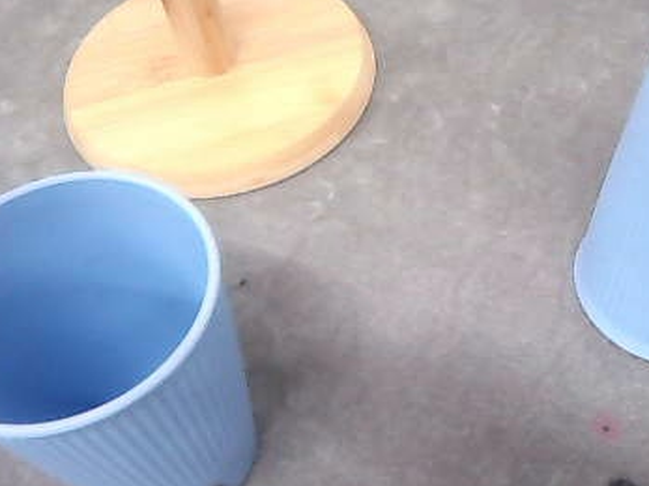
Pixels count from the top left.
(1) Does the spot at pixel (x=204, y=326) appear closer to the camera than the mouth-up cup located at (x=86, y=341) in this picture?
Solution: yes
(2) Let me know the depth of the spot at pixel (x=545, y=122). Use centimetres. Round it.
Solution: about 39 centimetres
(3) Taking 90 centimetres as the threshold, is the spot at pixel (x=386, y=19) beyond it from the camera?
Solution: no
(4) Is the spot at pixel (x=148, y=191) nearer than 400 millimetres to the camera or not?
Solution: yes
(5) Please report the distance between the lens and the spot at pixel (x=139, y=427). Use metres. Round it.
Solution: about 0.22 metres
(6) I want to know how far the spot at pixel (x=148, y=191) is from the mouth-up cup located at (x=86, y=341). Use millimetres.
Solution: about 72 millimetres
